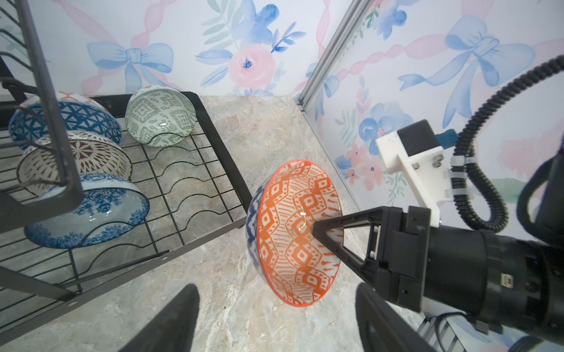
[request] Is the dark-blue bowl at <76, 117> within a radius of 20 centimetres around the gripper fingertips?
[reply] No
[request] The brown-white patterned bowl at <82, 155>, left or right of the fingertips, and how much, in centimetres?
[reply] Left by 29.3 centimetres
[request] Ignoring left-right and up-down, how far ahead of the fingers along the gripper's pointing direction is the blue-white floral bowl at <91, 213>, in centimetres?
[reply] 18.3 centimetres
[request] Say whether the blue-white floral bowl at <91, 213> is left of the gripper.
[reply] Yes
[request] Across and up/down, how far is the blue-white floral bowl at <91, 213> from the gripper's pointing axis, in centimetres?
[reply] Left by 27.2 centimetres, down by 8.2 centimetres
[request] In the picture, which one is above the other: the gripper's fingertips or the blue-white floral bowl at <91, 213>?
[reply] The blue-white floral bowl at <91, 213>
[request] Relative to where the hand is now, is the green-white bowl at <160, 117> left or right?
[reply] Left
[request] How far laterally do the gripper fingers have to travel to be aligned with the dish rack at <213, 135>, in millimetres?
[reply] Left by 130 millimetres
